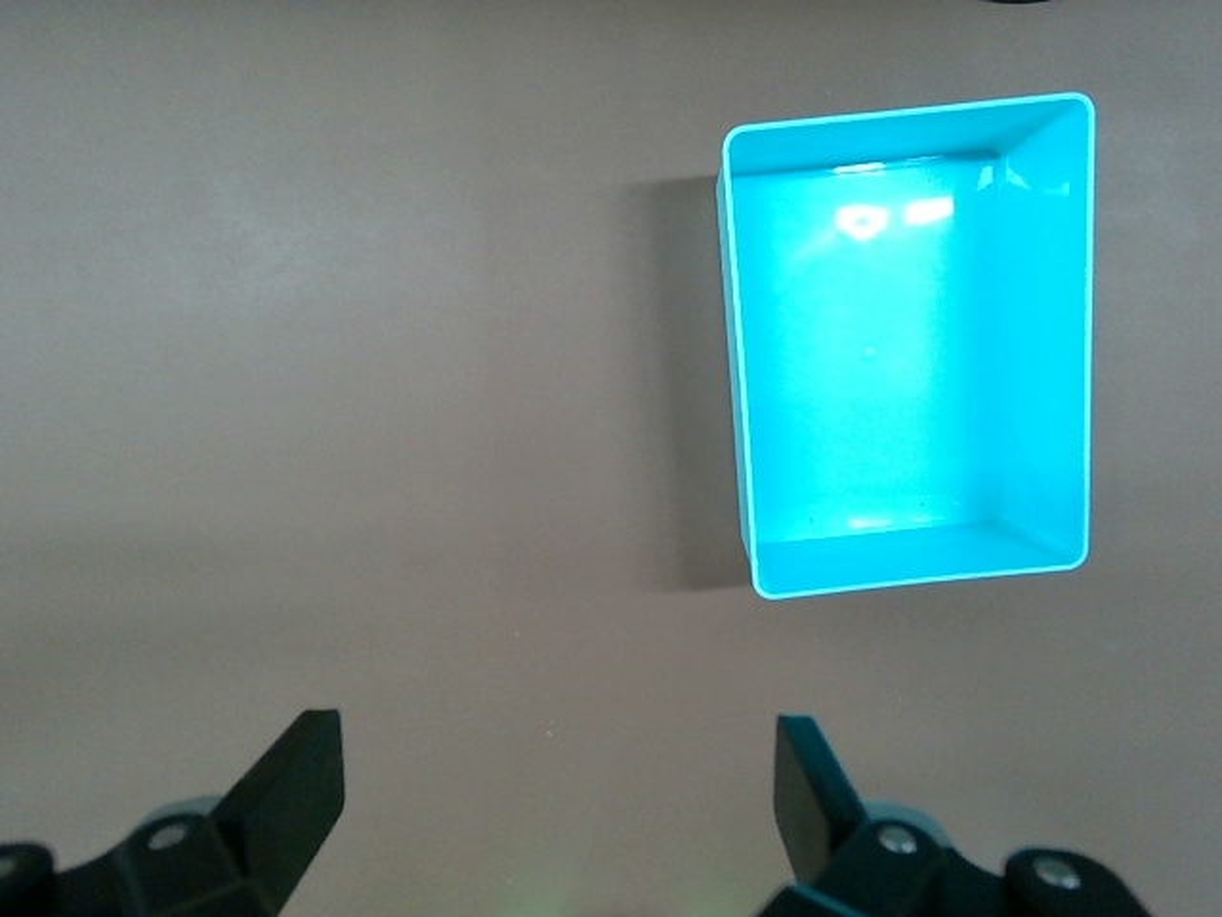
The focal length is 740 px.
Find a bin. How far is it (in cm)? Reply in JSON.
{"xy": [915, 383], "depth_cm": 60.3}
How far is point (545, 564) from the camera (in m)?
0.626
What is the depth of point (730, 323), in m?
0.583
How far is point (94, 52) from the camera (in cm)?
55.3
